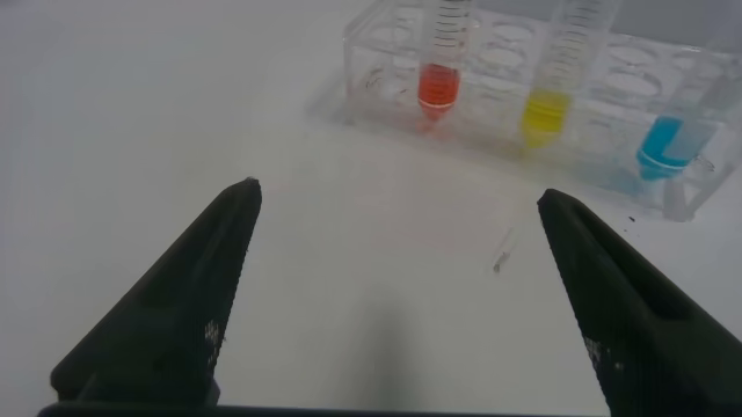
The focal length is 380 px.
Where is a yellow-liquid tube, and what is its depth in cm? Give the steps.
Pixel: (550, 103)
Endpoints: (535, 147), (552, 90)
Span in the image = √((552 − 535)² + (147 − 90)²) = 59 px
Actual span ≈ 3.7 cm
Distance = focal length × actual span ÷ span in the image = 380 × 3.7 ÷ 59 = 23.8 cm
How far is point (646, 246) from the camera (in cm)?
22.5
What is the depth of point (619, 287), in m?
0.08
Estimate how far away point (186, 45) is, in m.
0.39
